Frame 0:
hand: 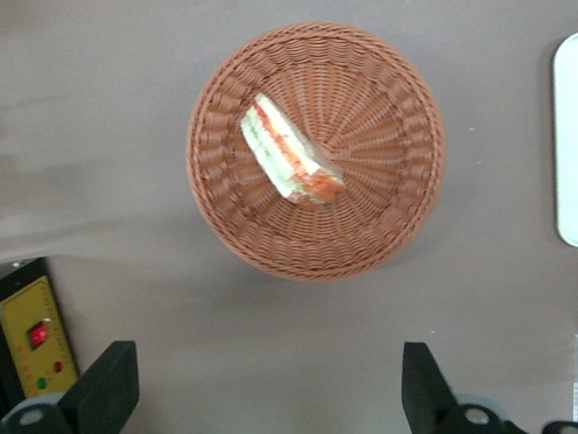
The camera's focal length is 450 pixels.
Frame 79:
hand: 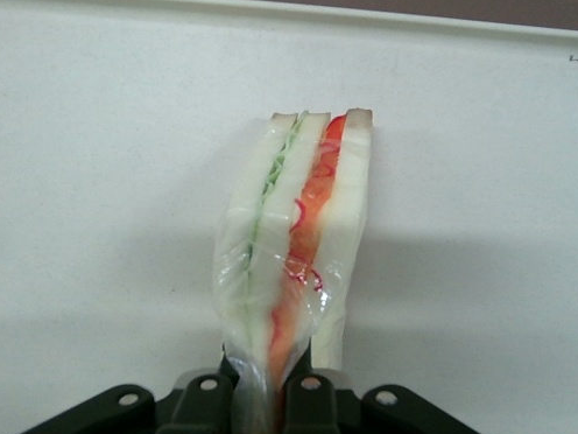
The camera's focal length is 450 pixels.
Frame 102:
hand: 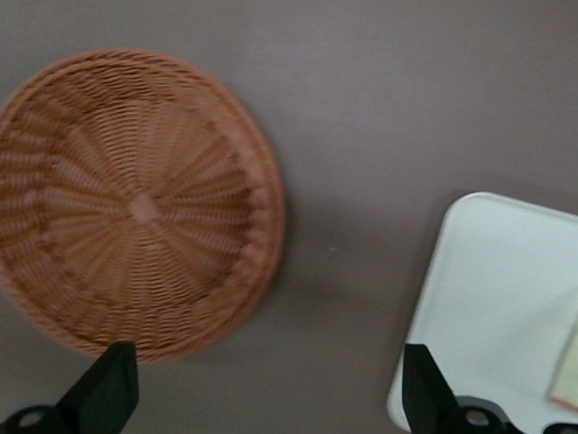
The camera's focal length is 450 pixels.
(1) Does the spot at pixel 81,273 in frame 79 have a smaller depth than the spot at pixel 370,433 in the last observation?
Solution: Yep
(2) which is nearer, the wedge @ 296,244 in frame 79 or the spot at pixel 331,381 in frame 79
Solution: The spot at pixel 331,381 in frame 79
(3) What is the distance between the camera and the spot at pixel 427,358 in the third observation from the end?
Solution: 0.134 metres
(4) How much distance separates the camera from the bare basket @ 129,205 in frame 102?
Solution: 0.462 metres
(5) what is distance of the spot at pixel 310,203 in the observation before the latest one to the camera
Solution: 0.156 metres
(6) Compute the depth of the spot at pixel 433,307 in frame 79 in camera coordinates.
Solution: 0.227 metres
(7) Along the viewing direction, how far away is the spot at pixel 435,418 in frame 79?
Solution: 0.102 metres
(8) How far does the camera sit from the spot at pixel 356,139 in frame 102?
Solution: 0.444 metres
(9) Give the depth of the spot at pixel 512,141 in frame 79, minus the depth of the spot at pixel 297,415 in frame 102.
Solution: -0.280 metres
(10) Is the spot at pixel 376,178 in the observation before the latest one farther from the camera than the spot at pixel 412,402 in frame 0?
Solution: Yep
